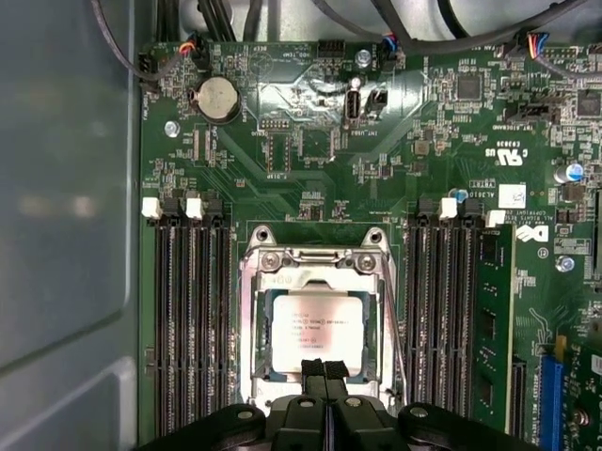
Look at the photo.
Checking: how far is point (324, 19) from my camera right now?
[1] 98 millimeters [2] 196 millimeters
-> [2]
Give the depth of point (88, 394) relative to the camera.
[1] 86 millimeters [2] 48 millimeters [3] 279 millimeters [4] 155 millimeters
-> [4]
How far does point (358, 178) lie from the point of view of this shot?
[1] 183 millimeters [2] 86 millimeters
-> [1]
